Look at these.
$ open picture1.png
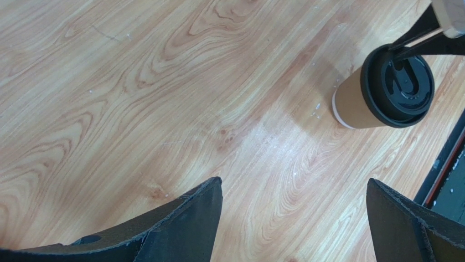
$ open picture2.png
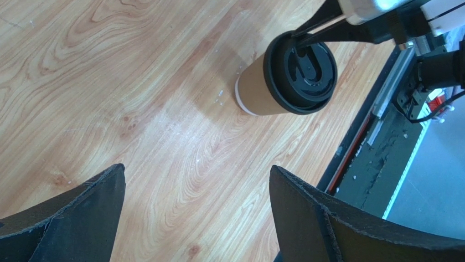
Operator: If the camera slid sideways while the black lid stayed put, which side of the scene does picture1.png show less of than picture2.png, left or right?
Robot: Right
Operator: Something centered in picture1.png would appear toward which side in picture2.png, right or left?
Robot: Left
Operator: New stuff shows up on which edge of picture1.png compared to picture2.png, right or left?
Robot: Left
